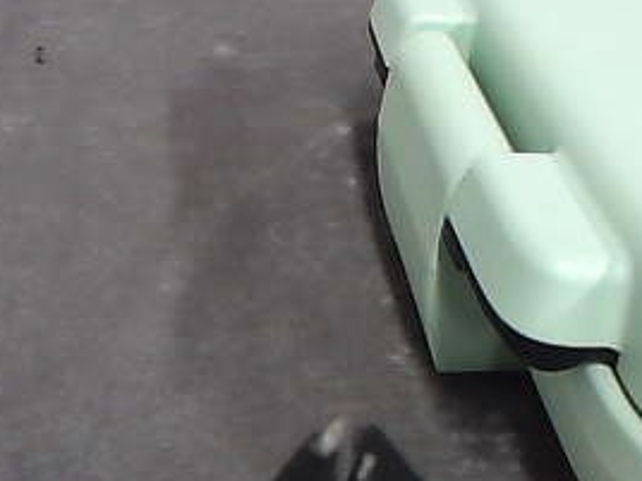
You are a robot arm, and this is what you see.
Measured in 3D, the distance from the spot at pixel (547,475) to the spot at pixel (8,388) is 14 cm.
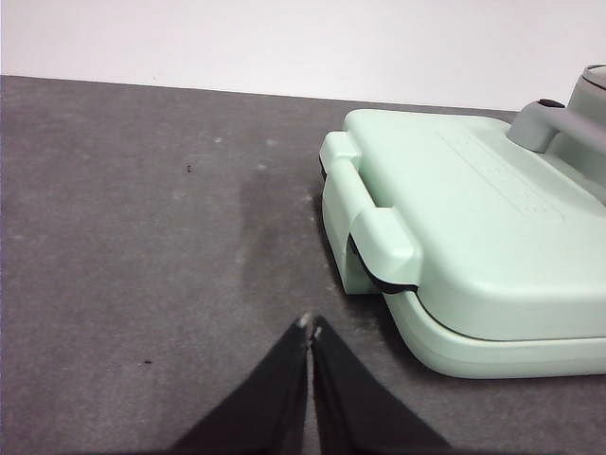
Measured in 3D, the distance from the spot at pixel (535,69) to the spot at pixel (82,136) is 71 cm.
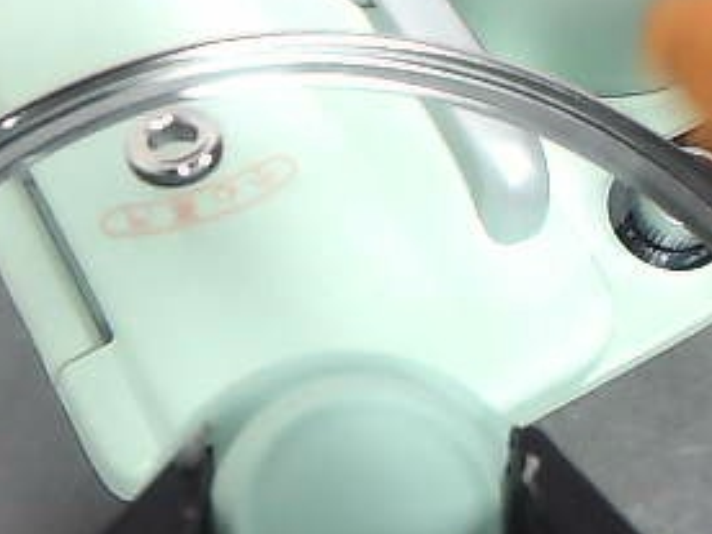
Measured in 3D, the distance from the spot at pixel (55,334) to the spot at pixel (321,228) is 10 cm.
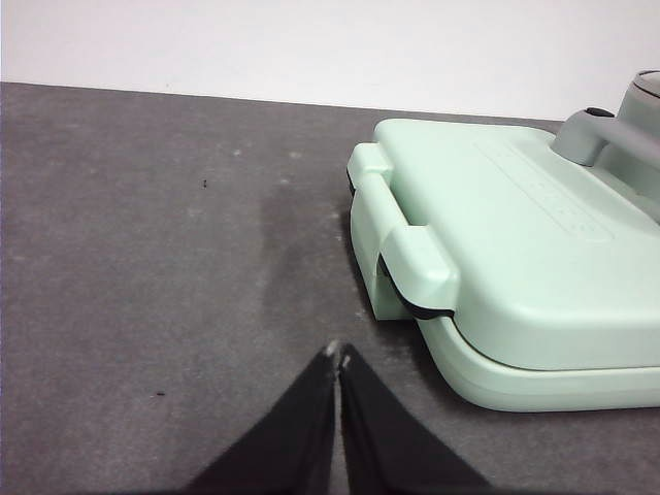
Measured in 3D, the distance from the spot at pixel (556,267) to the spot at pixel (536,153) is 16 cm.
